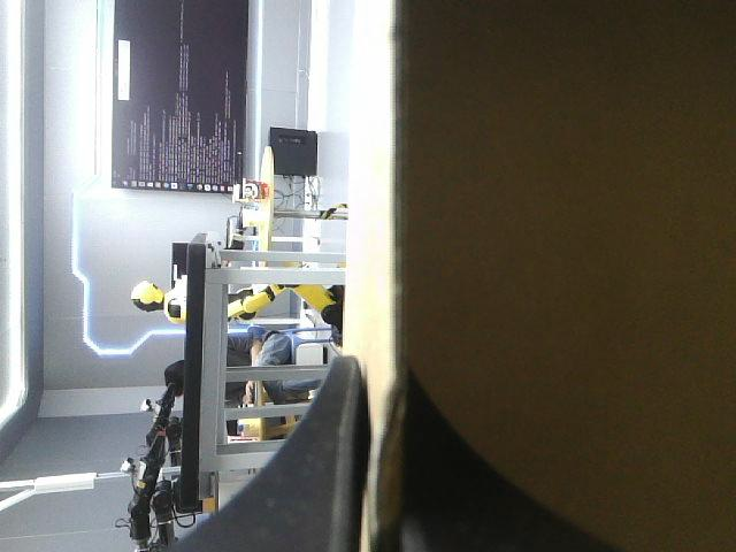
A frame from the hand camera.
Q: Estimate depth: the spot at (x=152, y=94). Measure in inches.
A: ~146.3 in
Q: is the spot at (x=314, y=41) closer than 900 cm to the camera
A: yes
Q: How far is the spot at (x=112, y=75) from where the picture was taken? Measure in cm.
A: ~366.0 cm
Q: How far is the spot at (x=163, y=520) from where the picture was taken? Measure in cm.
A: ~153.5 cm
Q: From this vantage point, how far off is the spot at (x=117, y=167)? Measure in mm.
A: ~3725 mm
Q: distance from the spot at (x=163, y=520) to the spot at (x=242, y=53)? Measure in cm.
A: ~305.1 cm
